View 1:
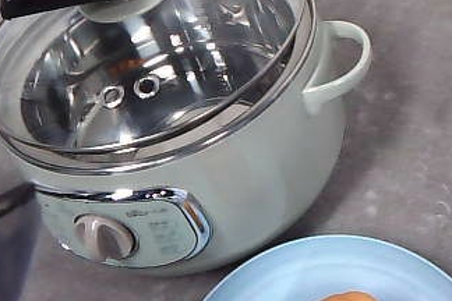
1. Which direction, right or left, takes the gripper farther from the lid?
right
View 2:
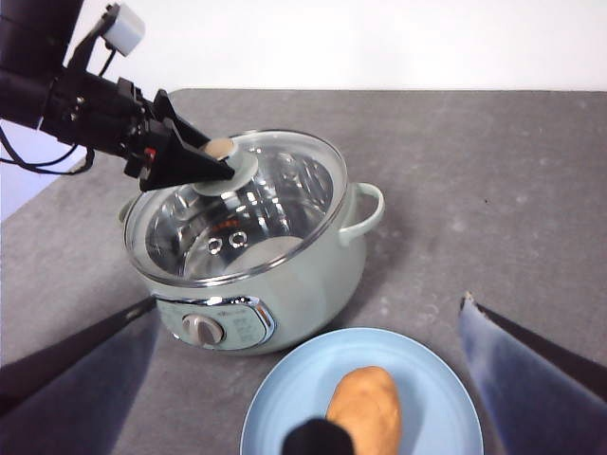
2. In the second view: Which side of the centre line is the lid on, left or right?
left
